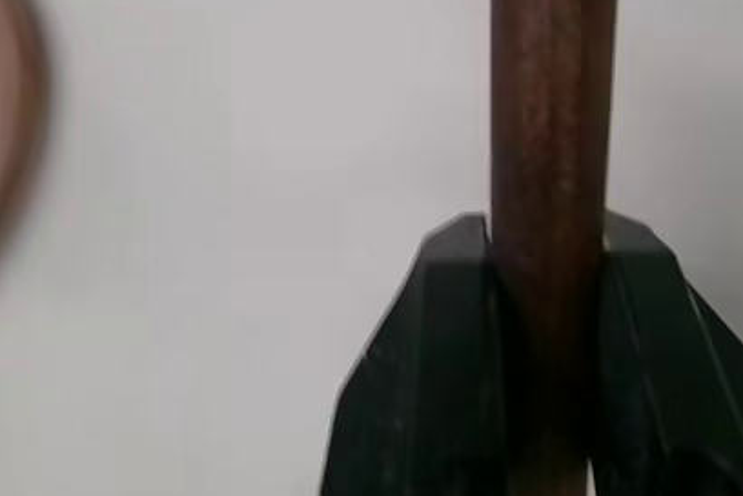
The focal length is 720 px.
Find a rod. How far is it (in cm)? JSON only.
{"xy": [556, 8], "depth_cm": 6.8}
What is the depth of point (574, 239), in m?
0.072
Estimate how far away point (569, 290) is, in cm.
7.3
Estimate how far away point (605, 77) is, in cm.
7.2
